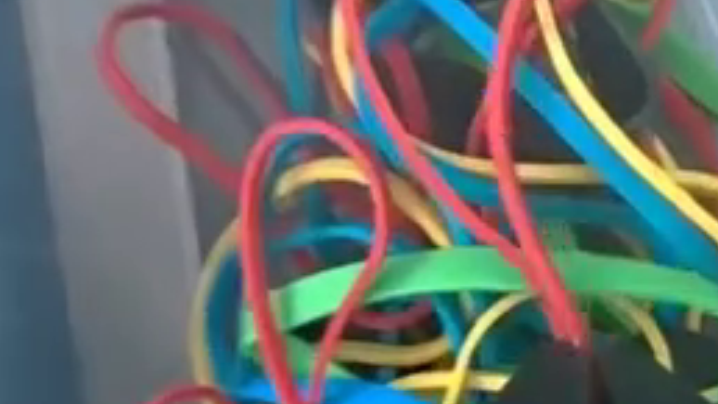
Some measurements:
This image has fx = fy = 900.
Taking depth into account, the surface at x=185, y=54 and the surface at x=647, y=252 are 9.6 cm apart.
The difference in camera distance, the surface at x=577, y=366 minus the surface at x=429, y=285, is -3.1 cm.
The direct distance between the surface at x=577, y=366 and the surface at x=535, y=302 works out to 3.1 cm.
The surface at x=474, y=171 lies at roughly 12.1 cm from the camera.
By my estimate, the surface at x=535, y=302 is 12.0 cm from the camera.
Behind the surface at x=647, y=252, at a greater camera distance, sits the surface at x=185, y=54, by 5.4 cm.
